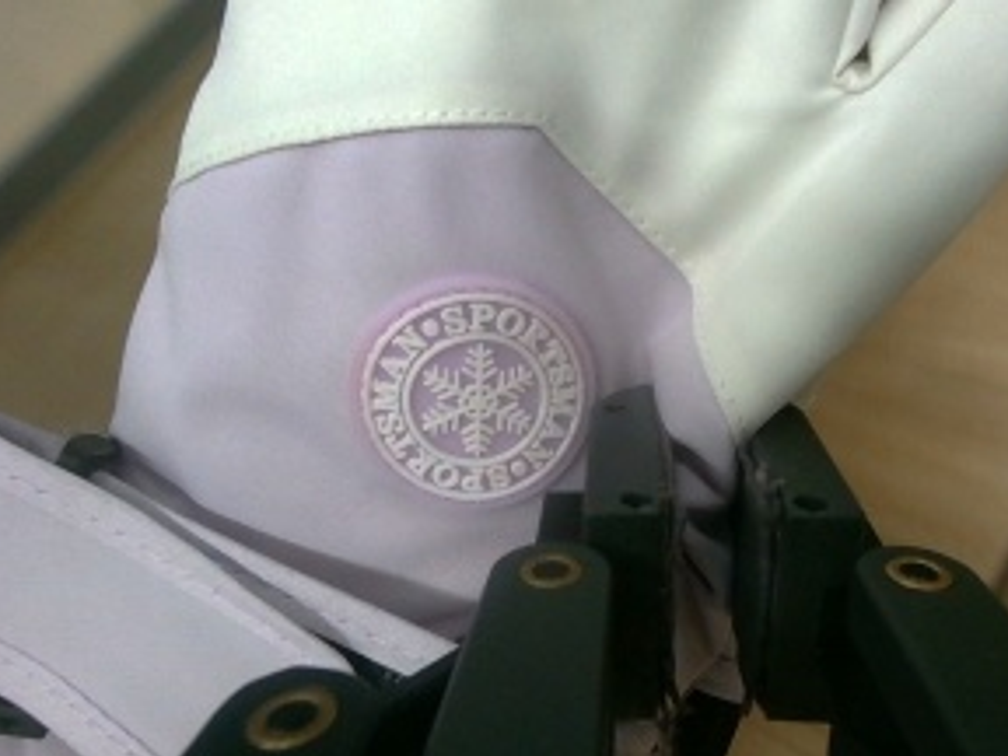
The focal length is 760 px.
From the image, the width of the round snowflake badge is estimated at 1.0 inches.
